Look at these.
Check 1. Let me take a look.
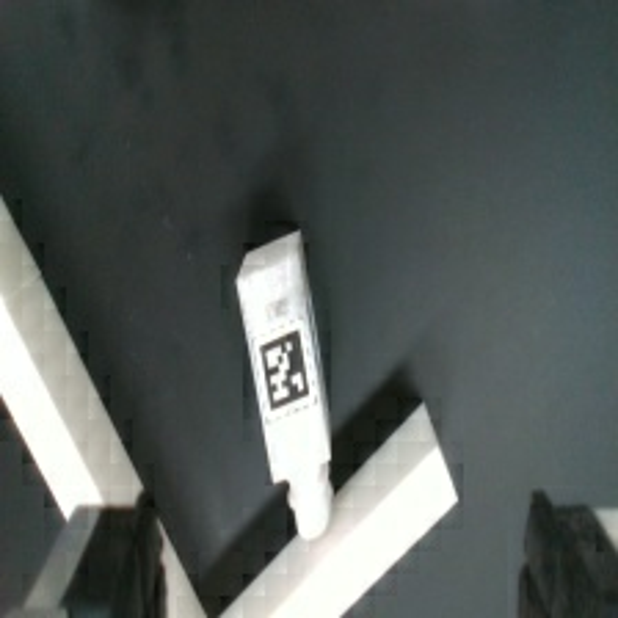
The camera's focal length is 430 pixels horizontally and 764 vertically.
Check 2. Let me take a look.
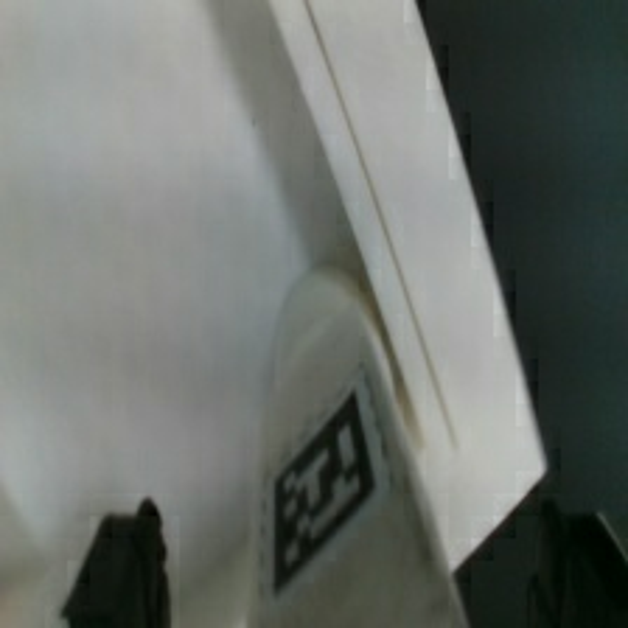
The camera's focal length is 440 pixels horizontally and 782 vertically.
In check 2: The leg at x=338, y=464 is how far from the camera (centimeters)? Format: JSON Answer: {"value_cm": 8.4}
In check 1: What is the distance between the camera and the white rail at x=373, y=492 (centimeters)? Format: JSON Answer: {"value_cm": 22.8}
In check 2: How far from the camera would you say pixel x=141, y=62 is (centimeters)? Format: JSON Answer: {"value_cm": 12.6}
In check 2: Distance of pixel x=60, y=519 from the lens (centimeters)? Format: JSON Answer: {"value_cm": 15.2}
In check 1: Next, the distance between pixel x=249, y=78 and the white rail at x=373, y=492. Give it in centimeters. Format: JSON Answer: {"value_cm": 13.4}
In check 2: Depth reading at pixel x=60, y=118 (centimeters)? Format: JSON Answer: {"value_cm": 12.7}
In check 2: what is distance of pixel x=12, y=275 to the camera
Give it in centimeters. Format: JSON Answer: {"value_cm": 13.5}
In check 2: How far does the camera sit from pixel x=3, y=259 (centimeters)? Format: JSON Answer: {"value_cm": 13.4}
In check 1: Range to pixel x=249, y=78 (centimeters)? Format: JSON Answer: {"value_cm": 21.5}
